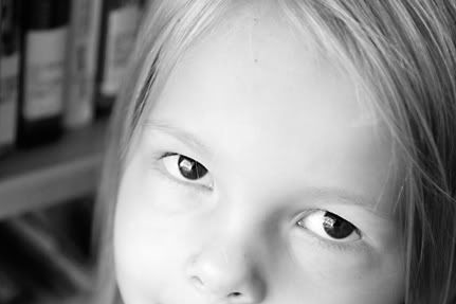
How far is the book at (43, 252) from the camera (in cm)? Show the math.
Opposite edges: (9, 218), (91, 286)
Actual size ≈ 4.7 cm
Apparent size = √((91 - 9)² + (286 - 218)²) = 107 px
Focal length ≈ 1580 px
Distance from the camera = focal length × actual size / apparent size = 1580 × 4.7 / 107 = 69.4 cm
